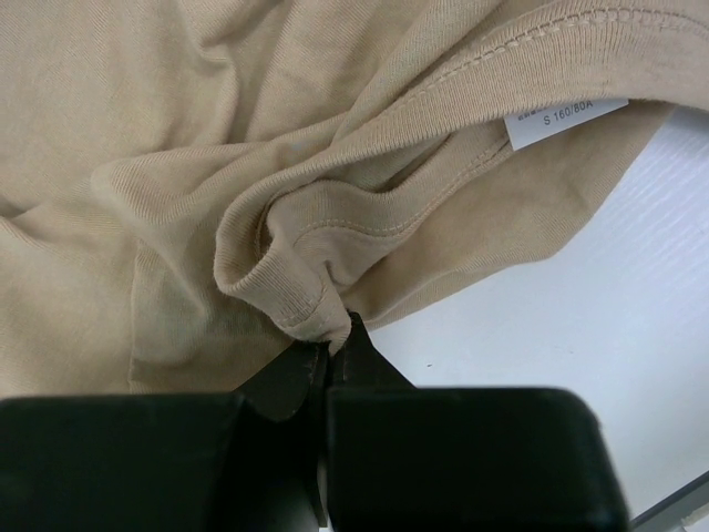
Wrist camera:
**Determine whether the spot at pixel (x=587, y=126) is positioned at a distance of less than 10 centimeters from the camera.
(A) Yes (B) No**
(B) No

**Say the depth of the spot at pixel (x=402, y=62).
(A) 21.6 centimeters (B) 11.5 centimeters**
(B) 11.5 centimeters

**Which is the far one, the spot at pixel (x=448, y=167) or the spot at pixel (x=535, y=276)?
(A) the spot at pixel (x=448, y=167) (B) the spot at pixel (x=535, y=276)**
(B) the spot at pixel (x=535, y=276)

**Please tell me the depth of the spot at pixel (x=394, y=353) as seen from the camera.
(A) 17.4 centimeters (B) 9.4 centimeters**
(A) 17.4 centimeters

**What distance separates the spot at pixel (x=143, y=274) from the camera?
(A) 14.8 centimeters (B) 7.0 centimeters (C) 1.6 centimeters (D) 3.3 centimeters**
(A) 14.8 centimeters

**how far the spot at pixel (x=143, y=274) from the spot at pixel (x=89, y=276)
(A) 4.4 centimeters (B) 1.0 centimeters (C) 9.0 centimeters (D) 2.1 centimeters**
(D) 2.1 centimeters

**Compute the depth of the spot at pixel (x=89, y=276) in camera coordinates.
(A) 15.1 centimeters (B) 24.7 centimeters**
(A) 15.1 centimeters

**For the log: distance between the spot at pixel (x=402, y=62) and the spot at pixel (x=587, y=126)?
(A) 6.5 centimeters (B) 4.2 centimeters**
(A) 6.5 centimeters

